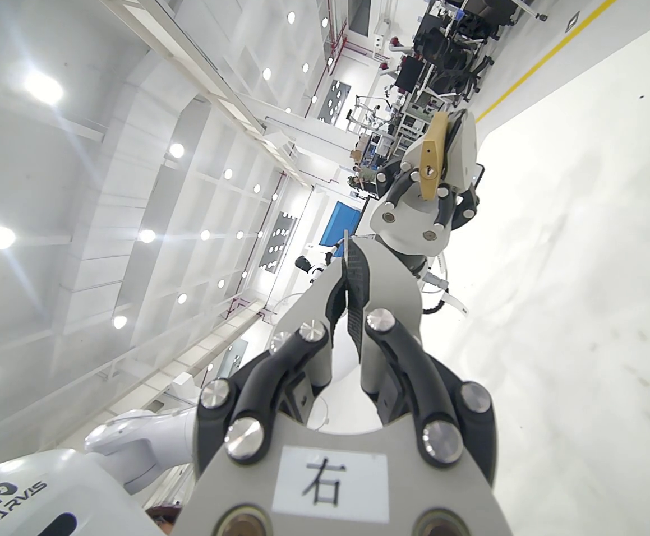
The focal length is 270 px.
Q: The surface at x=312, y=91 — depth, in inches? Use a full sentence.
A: In this image, the depth of the surface at x=312, y=91 is roughly 230.9 inches.
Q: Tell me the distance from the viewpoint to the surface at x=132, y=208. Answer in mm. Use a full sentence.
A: The surface at x=132, y=208 is at a depth of 3212 millimeters.
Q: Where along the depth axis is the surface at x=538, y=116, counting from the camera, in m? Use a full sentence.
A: In this image, the depth of the surface at x=538, y=116 is roughly 0.404 meters.
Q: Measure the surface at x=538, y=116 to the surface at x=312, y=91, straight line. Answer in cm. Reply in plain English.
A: Straight-line distance, the surface at x=538, y=116 to the surface at x=312, y=91: 668.0 centimeters.
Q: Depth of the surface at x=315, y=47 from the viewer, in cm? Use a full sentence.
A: The camera sees the surface at x=315, y=47 at a depth of 493.0 centimeters.
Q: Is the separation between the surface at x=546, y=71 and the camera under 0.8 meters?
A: no
